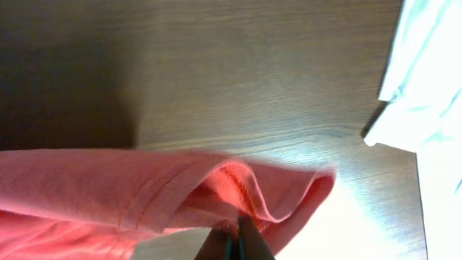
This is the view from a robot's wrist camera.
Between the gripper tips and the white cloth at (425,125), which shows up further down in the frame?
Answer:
The gripper tips are further down in the frame.
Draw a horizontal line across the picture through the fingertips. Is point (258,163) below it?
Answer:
No.
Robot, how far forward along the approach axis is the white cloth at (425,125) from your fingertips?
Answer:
29.4 centimetres or so.
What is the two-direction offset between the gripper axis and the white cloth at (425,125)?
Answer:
In the end effector's frame, pointing the fingers straight at the white cloth at (425,125) calls for a shift of 30.6 centimetres to the right and 7.5 centimetres down.
